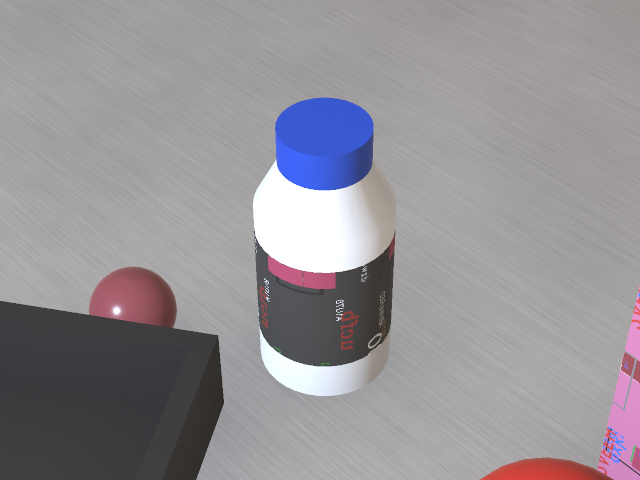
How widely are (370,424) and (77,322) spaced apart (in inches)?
4.05

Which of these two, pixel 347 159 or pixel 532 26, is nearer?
pixel 347 159

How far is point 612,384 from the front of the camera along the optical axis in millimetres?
428

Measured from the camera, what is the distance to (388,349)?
0.435 metres

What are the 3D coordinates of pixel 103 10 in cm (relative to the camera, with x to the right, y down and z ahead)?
(-10.7, -11.3, 61.3)

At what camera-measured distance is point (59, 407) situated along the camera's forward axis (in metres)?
0.418

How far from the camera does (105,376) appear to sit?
415 millimetres

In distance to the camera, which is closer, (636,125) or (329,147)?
(329,147)

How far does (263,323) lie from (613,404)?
0.125m

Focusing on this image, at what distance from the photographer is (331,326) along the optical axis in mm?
402

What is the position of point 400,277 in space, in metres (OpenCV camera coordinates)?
(0.030, 0.014, 0.469)

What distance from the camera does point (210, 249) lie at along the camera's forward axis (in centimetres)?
48.1

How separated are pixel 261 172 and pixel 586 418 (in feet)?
0.575

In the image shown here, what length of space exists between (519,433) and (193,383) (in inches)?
4.37

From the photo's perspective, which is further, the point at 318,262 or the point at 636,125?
the point at 636,125

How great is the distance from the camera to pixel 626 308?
456 millimetres

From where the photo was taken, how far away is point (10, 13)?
0.611 m
